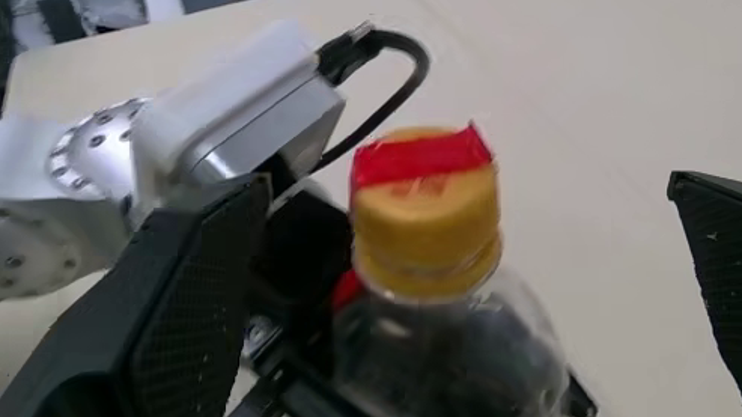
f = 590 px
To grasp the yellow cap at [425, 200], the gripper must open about 2.8 centimetres.
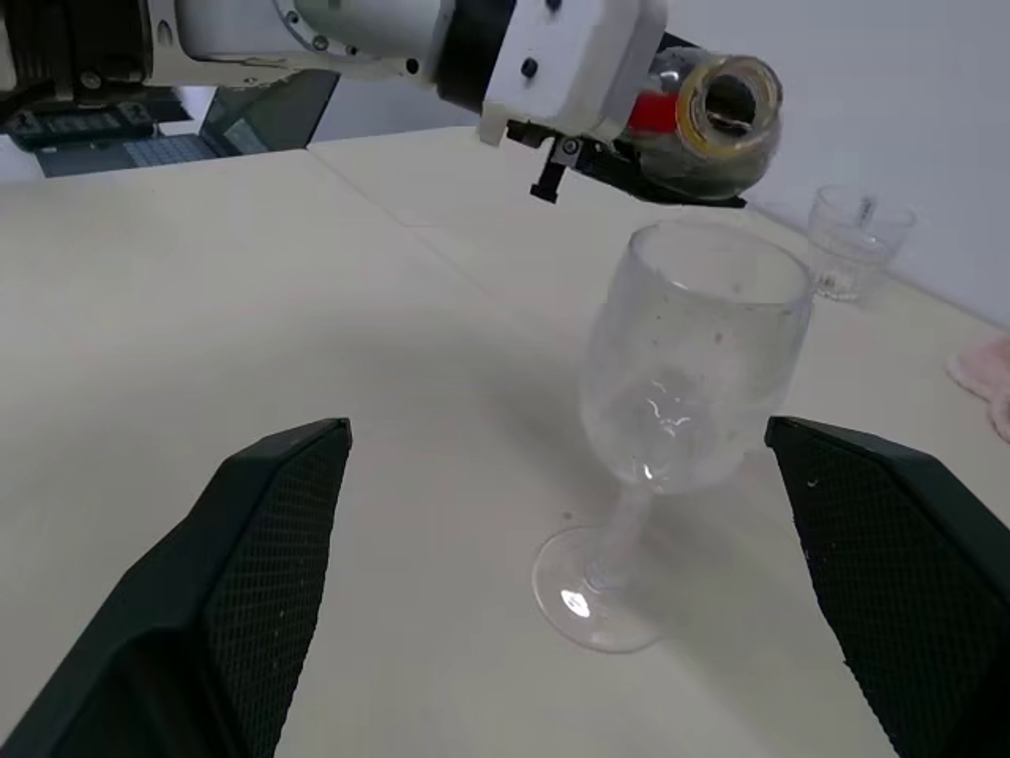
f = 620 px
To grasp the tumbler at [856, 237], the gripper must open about 8.1 centimetres.
